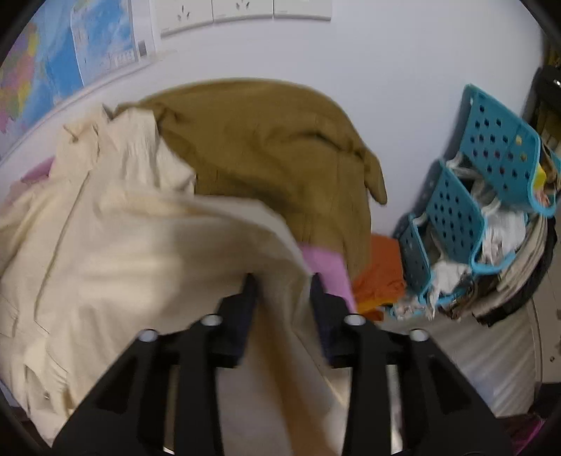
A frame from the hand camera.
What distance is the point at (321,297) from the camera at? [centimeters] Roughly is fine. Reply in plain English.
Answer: Seen from the camera, the point at (321,297) lies at a depth of 9 centimeters.
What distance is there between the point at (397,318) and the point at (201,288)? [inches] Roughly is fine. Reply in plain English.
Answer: The estimated distance from the point at (201,288) to the point at (397,318) is 35 inches.
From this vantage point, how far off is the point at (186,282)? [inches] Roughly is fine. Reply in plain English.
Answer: From the lens, the point at (186,282) is about 5 inches away.
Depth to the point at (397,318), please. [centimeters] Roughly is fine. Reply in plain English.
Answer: Seen from the camera, the point at (397,318) lies at a depth of 76 centimeters.
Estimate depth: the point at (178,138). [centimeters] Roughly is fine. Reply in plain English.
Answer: The z-distance from the camera to the point at (178,138) is 20 centimeters.
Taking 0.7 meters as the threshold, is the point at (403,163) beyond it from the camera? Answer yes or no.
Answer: no
